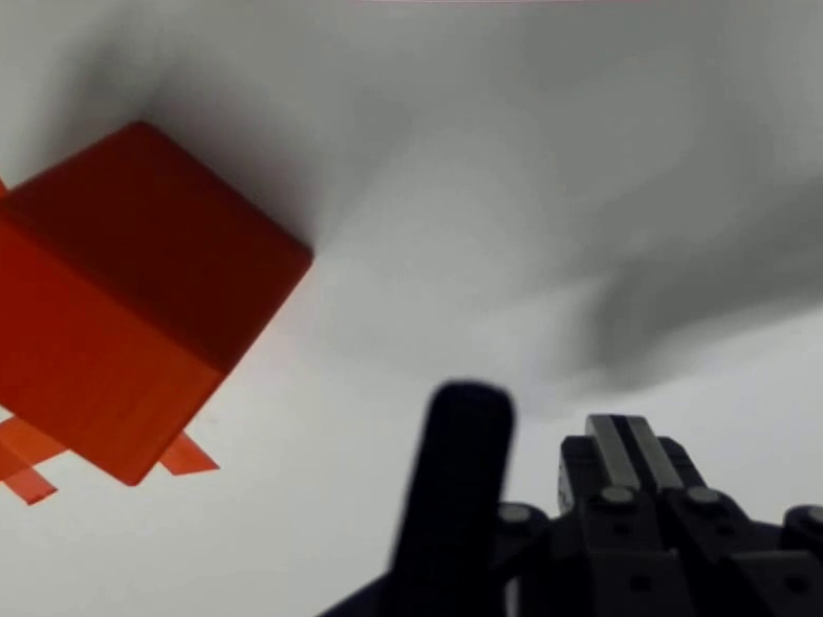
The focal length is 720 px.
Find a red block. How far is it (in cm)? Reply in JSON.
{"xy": [132, 273], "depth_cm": 13.6}
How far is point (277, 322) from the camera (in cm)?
19.3
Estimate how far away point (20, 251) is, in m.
0.129
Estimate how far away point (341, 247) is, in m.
0.176
